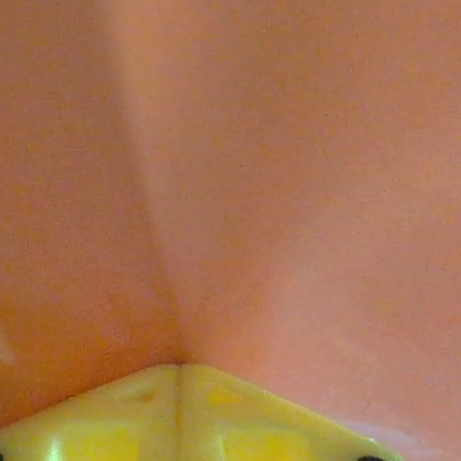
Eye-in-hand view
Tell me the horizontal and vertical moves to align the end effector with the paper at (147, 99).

Left: 0.4 centimeters; up: 5.2 centimeters

